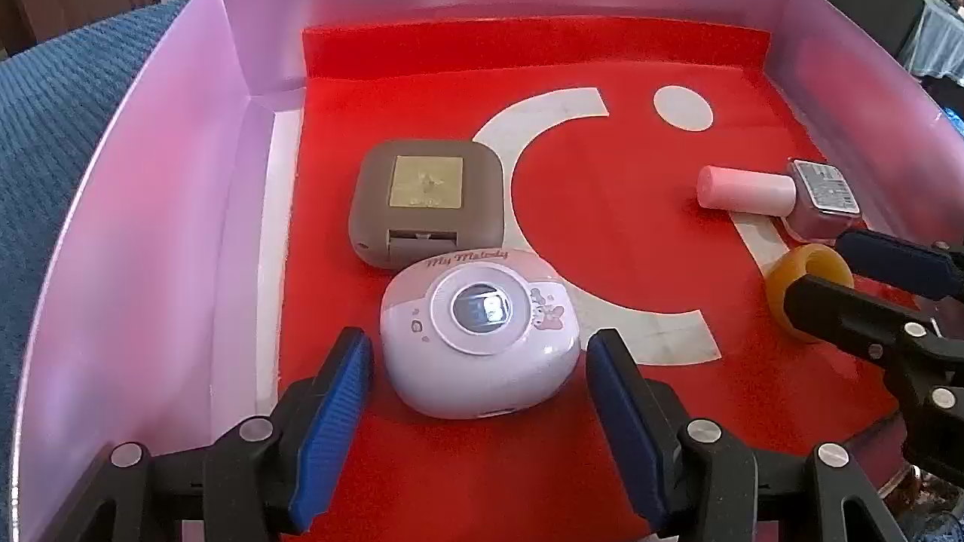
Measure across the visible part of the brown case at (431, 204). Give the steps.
Real size ≈ 4.8 cm
Opposite edges: (352, 204), (503, 204)
Size in pixels = 503 - 352 = 151 px
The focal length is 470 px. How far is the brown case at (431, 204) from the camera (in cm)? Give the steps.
Depth = focal length * real size / size in pixels = 470 * 4.8 / 151 = 14.9 cm
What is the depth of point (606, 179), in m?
0.180
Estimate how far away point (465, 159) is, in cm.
15.5
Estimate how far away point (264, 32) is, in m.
0.179
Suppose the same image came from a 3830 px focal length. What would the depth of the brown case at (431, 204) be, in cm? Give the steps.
Depth = focal length * real size / size in pixels = 3830 * 4.8 / 151 = 121.7 cm
